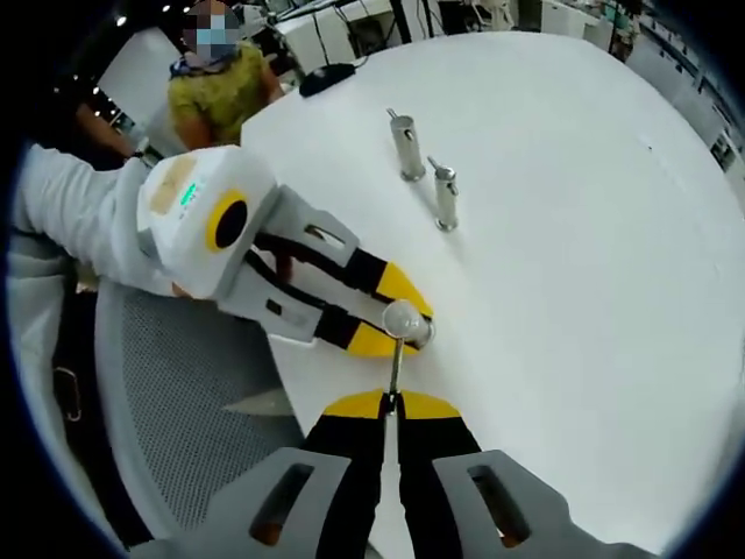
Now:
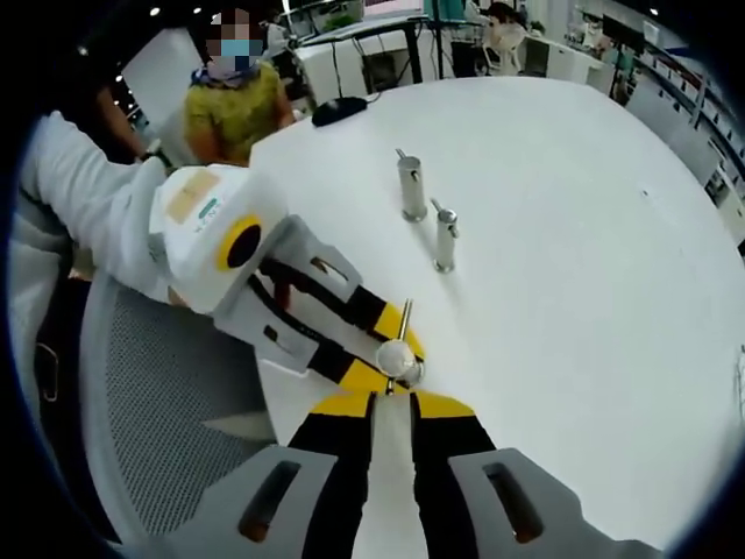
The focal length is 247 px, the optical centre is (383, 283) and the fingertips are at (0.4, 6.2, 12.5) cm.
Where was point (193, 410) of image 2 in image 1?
[212, 397]
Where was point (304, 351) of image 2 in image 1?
[309, 320]
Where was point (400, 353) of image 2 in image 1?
[405, 313]
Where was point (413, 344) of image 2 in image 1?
[419, 302]
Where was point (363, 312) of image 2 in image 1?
[364, 275]
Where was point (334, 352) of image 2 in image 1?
[339, 317]
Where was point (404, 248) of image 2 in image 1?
[405, 208]
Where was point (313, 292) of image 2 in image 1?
[312, 261]
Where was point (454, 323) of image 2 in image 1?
[460, 279]
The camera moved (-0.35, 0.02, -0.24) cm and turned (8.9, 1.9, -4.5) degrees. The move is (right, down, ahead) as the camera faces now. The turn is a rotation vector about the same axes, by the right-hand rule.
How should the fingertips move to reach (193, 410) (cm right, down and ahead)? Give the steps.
Match in image 1: (212, 397)
Lens distortion: too large to triangulate
Depth by eye: about 15.4 cm
Right of the camera: about -17.5 cm
Down from the camera: about 11.7 cm
From the fingertips = (right, down, depth) - fingertips = (-17.5, 11.7, 15.4) - (0.4, 6.2, 12.5) = (-17.9, 5.5, 2.9) cm
Between the fingers? no
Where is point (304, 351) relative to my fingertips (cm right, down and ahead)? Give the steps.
Match in image 1: (309, 320)
Lens distortion: too large to triangulate
Depth by eye: about 13.3 cm
Right of the camera: about -4.6 cm
Down from the camera: about 3.9 cm
From the fingertips = (right, down, depth) - fingertips = (-4.6, 3.9, 13.3) - (0.4, 6.2, 12.5) = (-5.0, -2.3, 0.8) cm
Between the fingers? no
